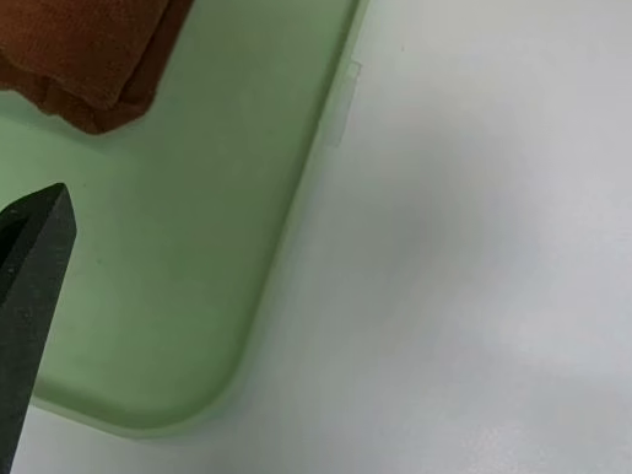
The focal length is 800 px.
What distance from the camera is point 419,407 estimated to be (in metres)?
0.26

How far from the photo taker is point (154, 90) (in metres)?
0.27

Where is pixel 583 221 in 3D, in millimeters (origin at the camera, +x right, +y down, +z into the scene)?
(88, -5, 262)

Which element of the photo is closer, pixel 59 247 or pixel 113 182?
pixel 59 247

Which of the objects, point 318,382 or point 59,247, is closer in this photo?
point 59,247

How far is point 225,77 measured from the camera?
0.901ft

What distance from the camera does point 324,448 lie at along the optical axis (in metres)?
0.25

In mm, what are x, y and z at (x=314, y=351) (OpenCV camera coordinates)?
(0, 37, 260)

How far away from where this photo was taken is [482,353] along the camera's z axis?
10.11 inches

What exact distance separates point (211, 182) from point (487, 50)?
0.10m

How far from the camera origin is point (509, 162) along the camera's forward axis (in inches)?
10.51

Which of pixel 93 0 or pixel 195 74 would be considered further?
pixel 195 74

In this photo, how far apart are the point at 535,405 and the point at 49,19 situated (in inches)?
7.37

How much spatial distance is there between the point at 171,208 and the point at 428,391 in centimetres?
10.4

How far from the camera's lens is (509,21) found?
0.28 meters

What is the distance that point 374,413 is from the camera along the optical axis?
25.5 centimetres

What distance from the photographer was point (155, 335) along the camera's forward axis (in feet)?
0.86

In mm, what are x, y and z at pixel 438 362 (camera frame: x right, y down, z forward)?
(39, 41, 257)

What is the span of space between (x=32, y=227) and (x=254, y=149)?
170 millimetres

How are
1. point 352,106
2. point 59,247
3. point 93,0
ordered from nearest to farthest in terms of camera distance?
1. point 59,247
2. point 93,0
3. point 352,106

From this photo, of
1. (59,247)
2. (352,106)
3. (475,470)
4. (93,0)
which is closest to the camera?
(59,247)

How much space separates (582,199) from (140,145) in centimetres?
14.9

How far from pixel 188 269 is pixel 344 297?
0.172ft
